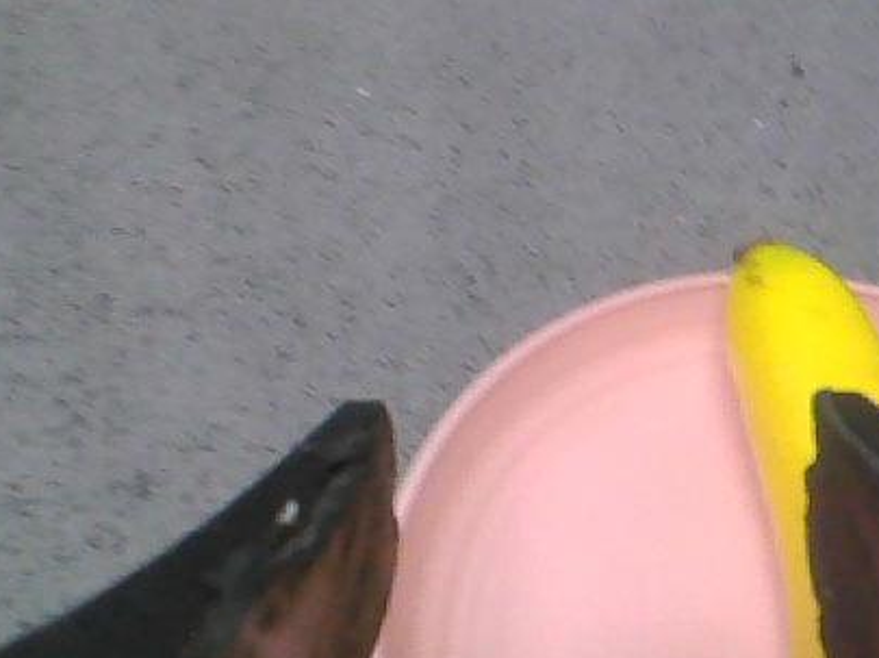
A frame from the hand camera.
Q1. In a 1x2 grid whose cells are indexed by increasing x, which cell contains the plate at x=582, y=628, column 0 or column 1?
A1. column 1

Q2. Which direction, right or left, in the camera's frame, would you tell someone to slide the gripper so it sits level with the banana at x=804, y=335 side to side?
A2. right

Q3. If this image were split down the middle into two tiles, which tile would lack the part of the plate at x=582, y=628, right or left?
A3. left

